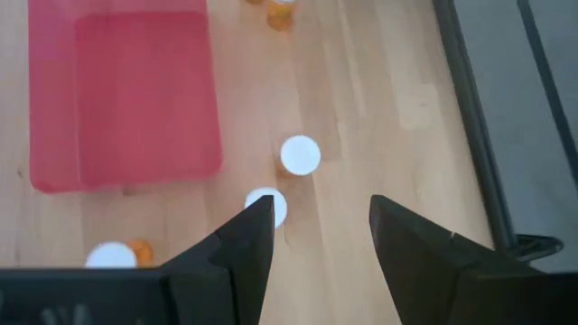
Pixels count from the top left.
Input: How far is the bottle at [275, 19] from me, looking through this camera?
A) 0.403 meters B) 0.828 meters C) 1.702 meters
Output: A) 0.403 meters
Input: How far is the white cap at [300, 149] from me, looking through this camera?
A) 0.669 meters B) 1.372 meters C) 0.327 meters
Output: C) 0.327 meters
Input: What width must the gripper clear to close on the white cap at [300, 149]?
A) 0.045 meters B) 0.075 meters
Output: A) 0.045 meters
Input: Estimate, in the real 3D scene, the distance from the bottle at [275, 19] to the white cap at [300, 149].
A) 0.112 meters B) 0.359 meters C) 0.200 meters
Output: C) 0.200 meters
